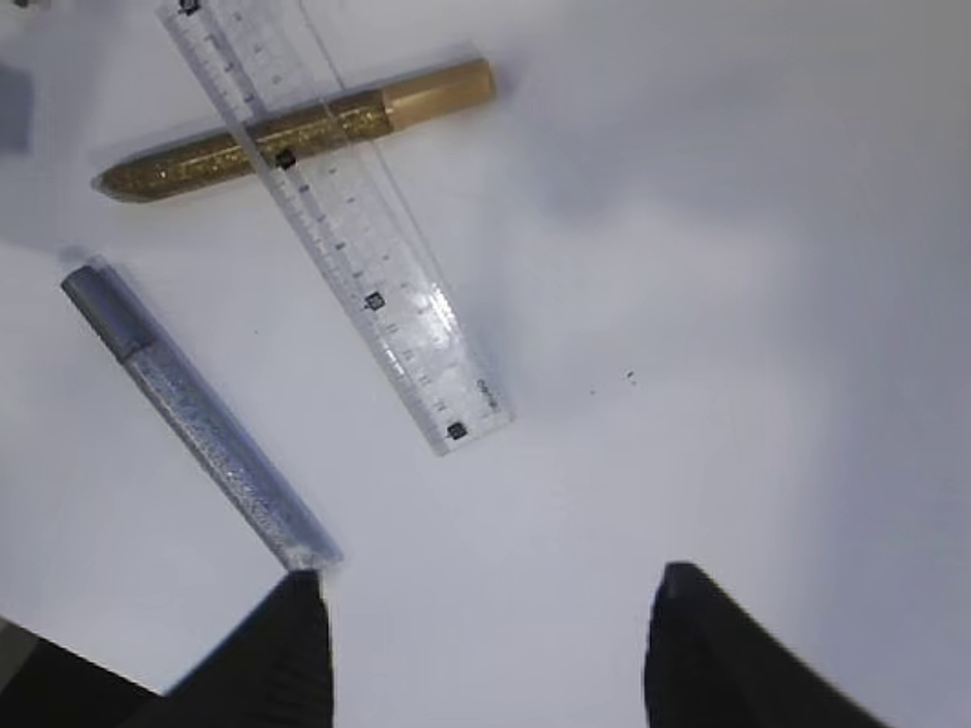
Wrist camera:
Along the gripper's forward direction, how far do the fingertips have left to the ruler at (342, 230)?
180 millimetres ahead.
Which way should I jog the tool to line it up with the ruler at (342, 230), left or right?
It's left for the ruler at (342, 230).
